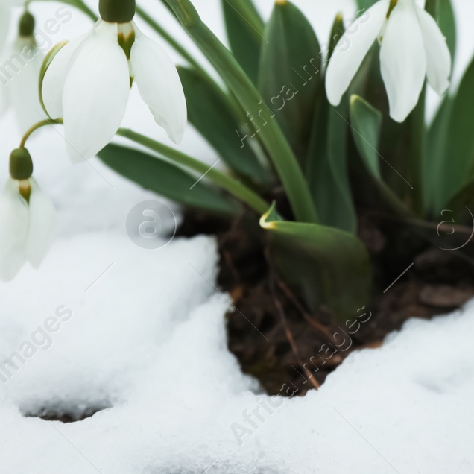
i need the depth for the white snowdrop petal at (95, 94)
[inches] Digits only.

6.9

Verify: the white flower bell at (112, 77) has smaller depth from the camera than the spot at (404, 279).

yes

Let me check the distance from the narrow green leaf at (291, 74) to the white snowdrop petal at (95, 94). [inches] Digits only.

2.5

